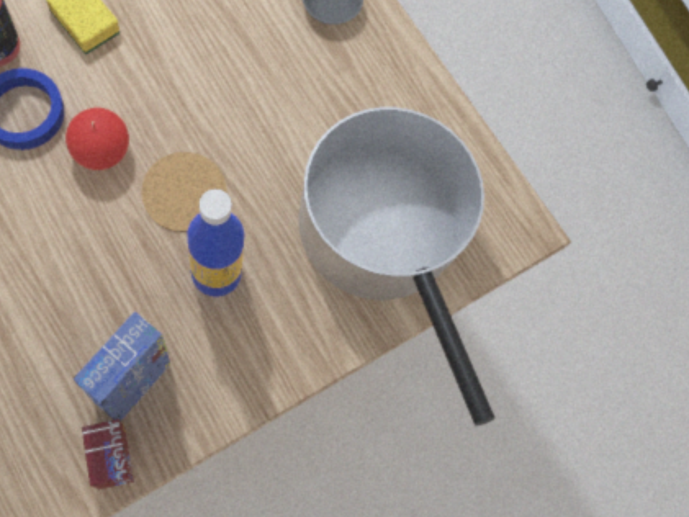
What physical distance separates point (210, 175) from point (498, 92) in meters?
0.991

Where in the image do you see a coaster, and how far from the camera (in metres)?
(179,188), 1.083 metres

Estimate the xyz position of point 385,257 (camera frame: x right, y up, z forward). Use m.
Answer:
(0.048, 0.002, 1.092)

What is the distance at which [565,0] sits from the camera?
2.010 m

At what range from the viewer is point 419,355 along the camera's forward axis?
1.729 meters

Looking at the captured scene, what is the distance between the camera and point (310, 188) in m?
1.105

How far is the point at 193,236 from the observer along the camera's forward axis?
91.0cm

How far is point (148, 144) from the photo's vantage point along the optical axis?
109.9 centimetres

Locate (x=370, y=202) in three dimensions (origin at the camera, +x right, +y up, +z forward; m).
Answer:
(0.031, 0.070, 1.110)

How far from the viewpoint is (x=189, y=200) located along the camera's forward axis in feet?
3.545

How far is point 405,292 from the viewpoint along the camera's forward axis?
105.4cm

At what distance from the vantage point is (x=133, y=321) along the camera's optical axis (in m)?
0.870
